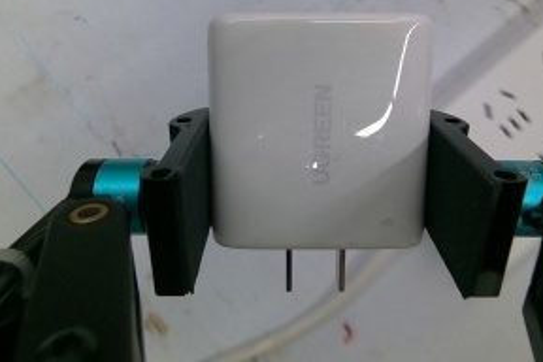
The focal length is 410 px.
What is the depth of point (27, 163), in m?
0.236
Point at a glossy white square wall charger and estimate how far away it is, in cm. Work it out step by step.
Position in the image: (319, 76)
Opposite edges: (320, 16), (320, 247)
Size in pixels = 247 - 16 = 231 px
Physical size ≈ 5.3 cm
Depth = focal length * physical size / size in pixels = 410 * 5.3 / 231 = 9.4 cm
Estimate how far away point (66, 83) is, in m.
0.237
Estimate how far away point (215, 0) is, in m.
0.240
